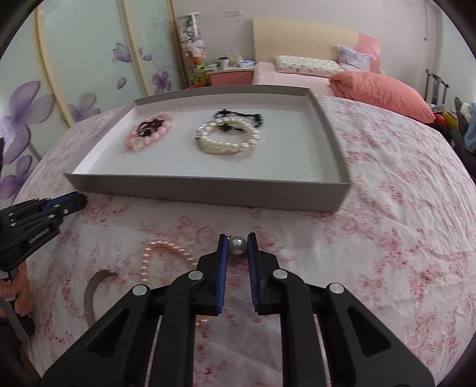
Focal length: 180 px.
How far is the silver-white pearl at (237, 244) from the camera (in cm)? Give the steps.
Actual size: about 1.3 cm
Opposite edges: (237, 236), (237, 255)
Size in the image = 255 - 236 = 19 px
Distance from the camera = focal length * actual size / size in the image = 180 * 1.3 / 19 = 12.3 cm
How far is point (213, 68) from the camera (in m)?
1.542
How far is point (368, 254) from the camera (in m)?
0.110
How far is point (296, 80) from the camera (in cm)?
119.0
